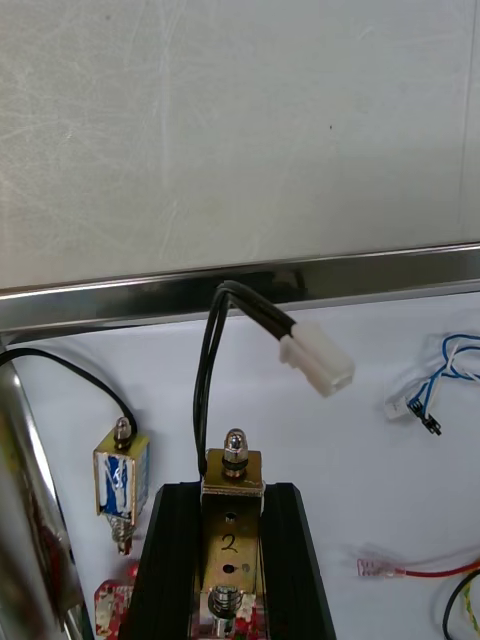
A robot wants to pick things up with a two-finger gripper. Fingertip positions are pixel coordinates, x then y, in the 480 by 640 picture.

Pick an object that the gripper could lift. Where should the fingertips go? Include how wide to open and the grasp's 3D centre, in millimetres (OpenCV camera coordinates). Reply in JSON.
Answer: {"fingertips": [[67, 482], [176, 487]], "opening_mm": 41, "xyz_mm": [-41, 67, 150]}

